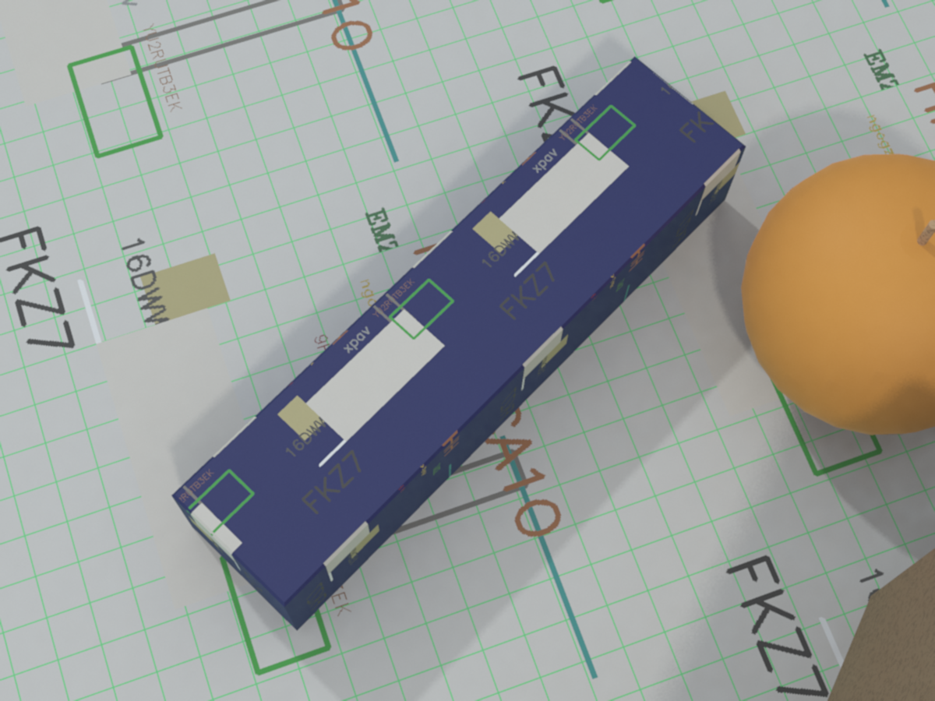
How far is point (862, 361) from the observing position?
0.394 metres

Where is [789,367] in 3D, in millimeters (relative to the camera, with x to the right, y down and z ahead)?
(86, 4, 410)

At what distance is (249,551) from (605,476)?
108 mm

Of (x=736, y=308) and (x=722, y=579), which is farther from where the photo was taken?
(x=736, y=308)

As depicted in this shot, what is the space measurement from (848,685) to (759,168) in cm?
16.4

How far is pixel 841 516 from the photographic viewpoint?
44.1 cm

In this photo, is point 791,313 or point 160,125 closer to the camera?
point 791,313

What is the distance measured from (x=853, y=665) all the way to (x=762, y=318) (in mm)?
96

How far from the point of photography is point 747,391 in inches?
17.85

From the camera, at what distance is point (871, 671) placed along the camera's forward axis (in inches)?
15.00

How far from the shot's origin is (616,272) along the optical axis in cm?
42.7

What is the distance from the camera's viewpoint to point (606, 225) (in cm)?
43.1

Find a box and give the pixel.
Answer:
(460, 342)

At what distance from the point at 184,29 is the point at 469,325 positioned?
15.2 centimetres

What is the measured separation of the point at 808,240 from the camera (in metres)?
0.401

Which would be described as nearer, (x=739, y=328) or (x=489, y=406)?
(x=489, y=406)

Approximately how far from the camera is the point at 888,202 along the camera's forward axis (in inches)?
15.65

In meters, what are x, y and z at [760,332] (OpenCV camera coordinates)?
(0.080, -0.005, 0.416)
